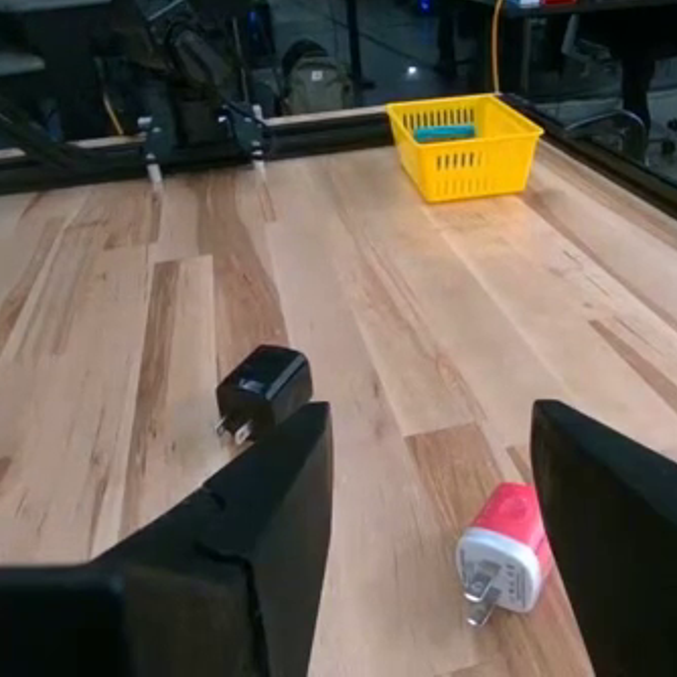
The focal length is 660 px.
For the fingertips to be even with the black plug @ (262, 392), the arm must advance 18.1 cm.
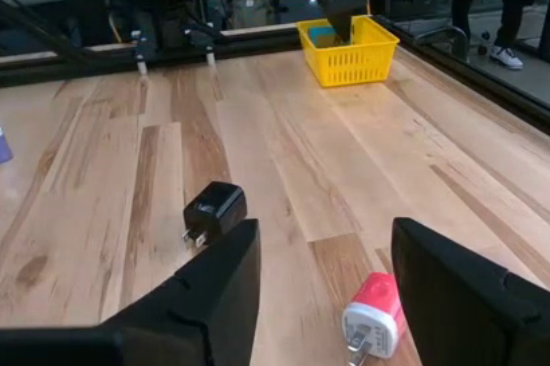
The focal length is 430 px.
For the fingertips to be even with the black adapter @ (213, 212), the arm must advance 18.1 cm.
